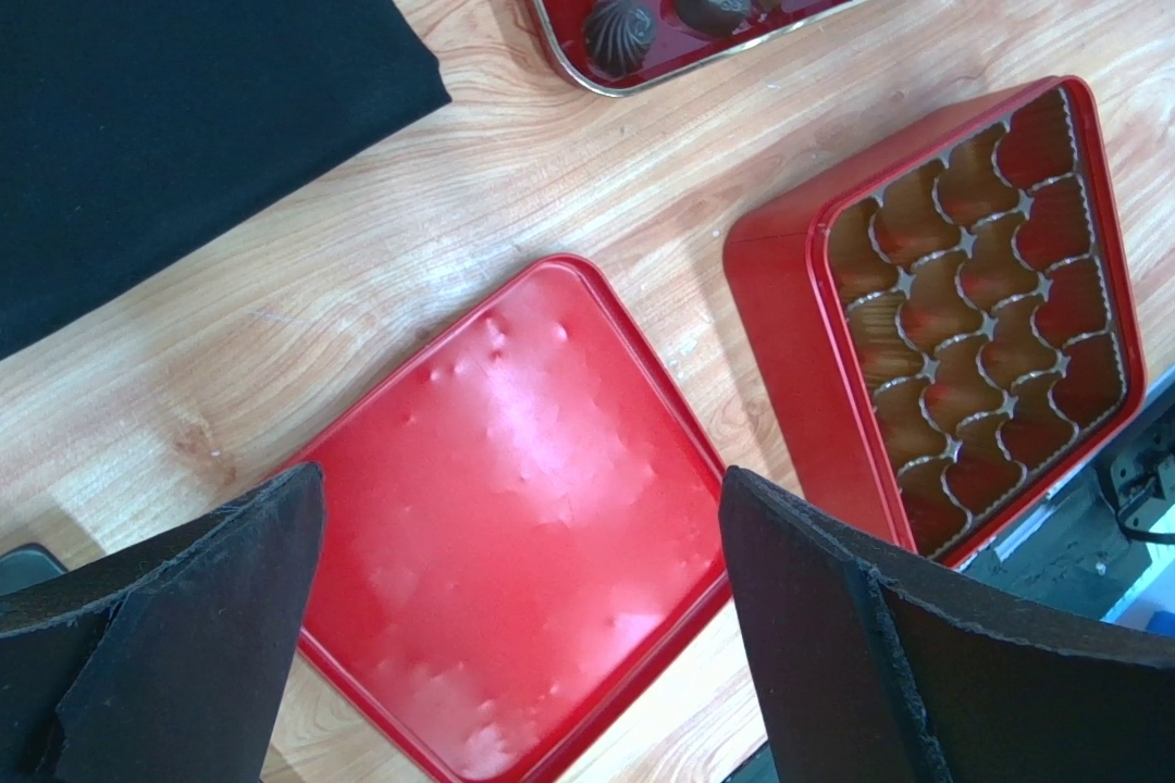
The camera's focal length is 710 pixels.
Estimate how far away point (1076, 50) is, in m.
0.407
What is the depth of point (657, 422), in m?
0.324
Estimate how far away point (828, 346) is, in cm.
29.3
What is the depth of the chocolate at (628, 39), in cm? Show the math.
True size ≈ 2.7 cm
Opposite edges: (584, 39), (653, 39)
Apparent size = 653 - 584 = 69 px
Distance = focal length × true size / apparent size = 710 × 2.7 / 69 = 27.8 cm
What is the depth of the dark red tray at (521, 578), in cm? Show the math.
True size ≈ 19.1 cm
Opposite edges: (338, 688), (683, 401)
Apparent size = √((683 - 338)² + (688 - 401)²) = 449 px
Distance = focal length × true size / apparent size = 710 × 19.1 / 449 = 30.2 cm
